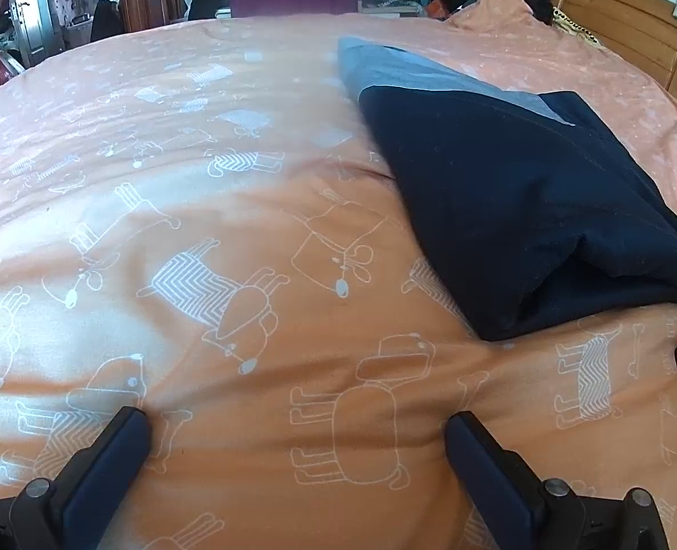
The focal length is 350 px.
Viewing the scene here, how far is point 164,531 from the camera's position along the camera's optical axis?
0.212 ft

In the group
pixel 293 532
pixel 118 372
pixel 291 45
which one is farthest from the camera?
pixel 291 45

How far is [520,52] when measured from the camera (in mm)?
650

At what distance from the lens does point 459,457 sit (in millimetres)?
83

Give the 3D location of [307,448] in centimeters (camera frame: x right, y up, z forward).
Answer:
(-0.8, -4.6, 8.5)

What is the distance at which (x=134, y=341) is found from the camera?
0.321 feet

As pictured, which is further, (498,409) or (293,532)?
(498,409)

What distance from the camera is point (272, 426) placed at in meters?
0.087

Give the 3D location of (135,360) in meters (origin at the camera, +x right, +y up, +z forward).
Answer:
(-0.063, -0.026, 0.094)

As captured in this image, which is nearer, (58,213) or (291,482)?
(291,482)

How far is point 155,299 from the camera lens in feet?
0.352

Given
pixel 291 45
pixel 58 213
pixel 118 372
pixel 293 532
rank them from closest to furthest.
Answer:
pixel 293 532, pixel 118 372, pixel 58 213, pixel 291 45

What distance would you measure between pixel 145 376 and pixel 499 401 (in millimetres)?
110

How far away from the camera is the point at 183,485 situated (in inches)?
2.93

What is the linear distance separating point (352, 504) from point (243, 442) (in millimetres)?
34

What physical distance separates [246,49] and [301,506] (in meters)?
0.554

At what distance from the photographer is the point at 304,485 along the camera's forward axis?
7.9 cm

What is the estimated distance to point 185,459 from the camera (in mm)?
79

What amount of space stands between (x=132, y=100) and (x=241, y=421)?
0.350 m

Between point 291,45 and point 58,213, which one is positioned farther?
point 291,45

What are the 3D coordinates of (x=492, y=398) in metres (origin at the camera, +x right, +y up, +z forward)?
(0.049, -0.037, 0.098)

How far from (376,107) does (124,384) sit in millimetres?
197
